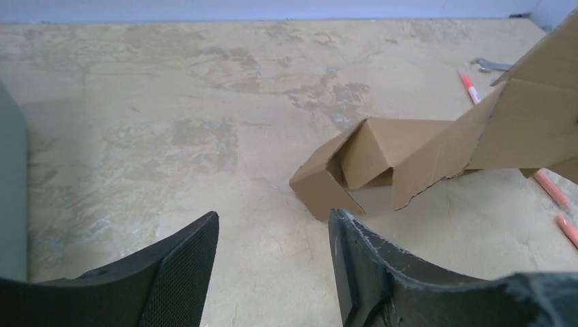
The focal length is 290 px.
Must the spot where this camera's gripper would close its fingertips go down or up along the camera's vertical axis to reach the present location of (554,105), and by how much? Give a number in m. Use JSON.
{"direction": "up", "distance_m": 0.056}

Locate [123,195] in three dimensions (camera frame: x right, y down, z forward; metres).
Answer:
(-0.166, 0.028, 0.283)

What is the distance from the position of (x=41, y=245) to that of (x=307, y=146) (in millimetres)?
269

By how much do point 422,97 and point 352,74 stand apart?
0.112 m

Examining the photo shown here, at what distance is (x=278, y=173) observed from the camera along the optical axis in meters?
0.324

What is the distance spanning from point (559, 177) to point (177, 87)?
0.515m

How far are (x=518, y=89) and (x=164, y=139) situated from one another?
1.037 feet

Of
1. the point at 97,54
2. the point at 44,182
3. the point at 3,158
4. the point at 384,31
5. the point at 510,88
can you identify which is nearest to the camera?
the point at 510,88

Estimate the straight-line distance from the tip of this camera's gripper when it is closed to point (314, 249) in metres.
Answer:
0.145

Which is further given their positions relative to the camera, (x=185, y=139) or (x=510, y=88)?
(x=185, y=139)

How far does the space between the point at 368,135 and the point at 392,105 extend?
0.218 m

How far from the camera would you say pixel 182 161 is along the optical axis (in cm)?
31.5

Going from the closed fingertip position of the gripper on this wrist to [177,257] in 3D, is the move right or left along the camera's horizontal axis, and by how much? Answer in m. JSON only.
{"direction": "left", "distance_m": 0.027}

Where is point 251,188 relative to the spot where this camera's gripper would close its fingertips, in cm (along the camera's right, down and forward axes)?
(-3.6, -0.1, 16.0)

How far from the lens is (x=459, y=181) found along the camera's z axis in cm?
35.5

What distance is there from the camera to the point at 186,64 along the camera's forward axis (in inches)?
16.04

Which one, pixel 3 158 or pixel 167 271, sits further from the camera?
pixel 3 158

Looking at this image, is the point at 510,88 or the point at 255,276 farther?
the point at 255,276

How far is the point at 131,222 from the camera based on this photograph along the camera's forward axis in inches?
10.59

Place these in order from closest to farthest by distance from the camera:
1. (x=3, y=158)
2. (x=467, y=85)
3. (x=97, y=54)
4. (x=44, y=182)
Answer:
(x=3, y=158) → (x=44, y=182) → (x=97, y=54) → (x=467, y=85)

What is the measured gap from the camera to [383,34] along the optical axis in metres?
0.533

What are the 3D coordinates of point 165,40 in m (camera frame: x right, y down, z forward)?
(-0.190, -0.187, 0.432)

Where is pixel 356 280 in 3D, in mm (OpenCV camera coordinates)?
(20, 37, 95)

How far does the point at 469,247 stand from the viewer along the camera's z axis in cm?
30.4

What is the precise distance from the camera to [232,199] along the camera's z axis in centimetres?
29.7

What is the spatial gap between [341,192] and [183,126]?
0.676 feet

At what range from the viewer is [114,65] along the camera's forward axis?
0.387 meters
